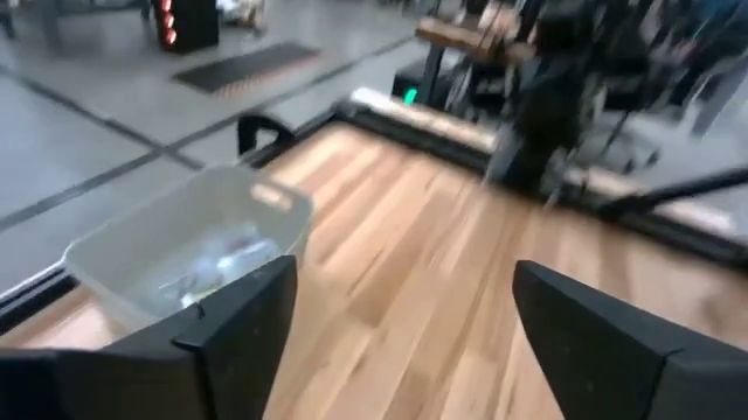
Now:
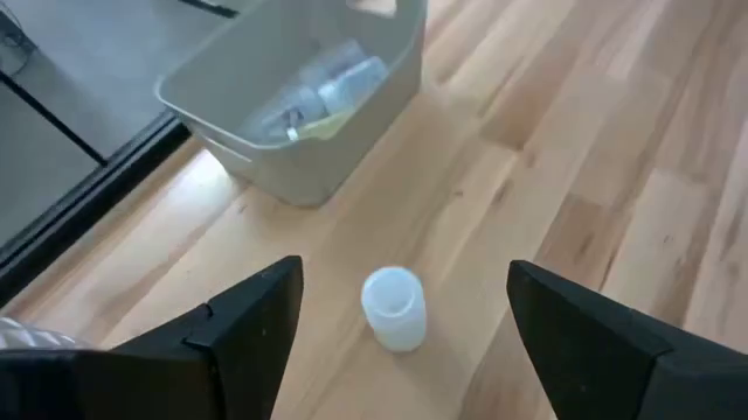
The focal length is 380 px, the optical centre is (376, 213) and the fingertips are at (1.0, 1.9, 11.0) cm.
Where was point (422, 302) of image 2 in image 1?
out of view
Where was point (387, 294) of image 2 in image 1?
out of view
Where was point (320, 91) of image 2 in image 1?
[219, 263]
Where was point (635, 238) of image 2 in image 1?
[451, 407]
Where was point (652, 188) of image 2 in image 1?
[463, 365]
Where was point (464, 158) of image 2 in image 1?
[332, 332]
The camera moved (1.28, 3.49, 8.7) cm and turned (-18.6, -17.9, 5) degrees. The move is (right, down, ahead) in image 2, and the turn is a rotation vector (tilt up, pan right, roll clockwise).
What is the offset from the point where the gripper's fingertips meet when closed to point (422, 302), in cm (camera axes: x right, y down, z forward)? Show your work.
In image 1: out of view, so can't triangulate
Estimated depth ≈ 19.2 cm
Right of the camera = (x − centre x) × depth / focal length = (422 − 376) × 19.2 / 380 = 2.3 cm
Down from the camera = (y − centre y) × depth / focal length = (302 − 213) × 19.2 / 380 = 4.5 cm
Offset = (right, down, depth) − fingertips = (2.3, 4.5, 19.2) − (1.0, 1.9, 11.0) = (1.3, 2.6, 8.2) cm
Between the fingers? no
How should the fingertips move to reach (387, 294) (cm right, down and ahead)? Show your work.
In image 1: out of view, so can't triangulate
Estimated depth ≈ 19.1 cm
Right of the camera = (x − centre x) × depth / focal length = (387 − 376) × 19.1 / 380 = 0.6 cm
Down from the camera = (y − centre y) × depth / focal length = (294 − 213) × 19.1 / 380 = 4.1 cm
Offset = (right, down, depth) − fingertips = (0.6, 4.1, 19.1) − (1.0, 1.9, 11.0) = (-0.4, 2.2, 8.1) cm
Between the fingers? no
